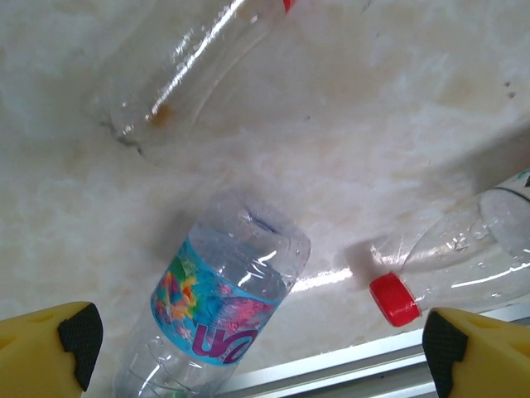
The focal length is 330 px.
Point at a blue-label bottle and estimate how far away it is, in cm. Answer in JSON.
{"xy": [219, 308], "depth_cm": 16.7}
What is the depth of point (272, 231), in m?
0.19
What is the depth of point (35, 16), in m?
0.21
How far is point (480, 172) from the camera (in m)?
0.23
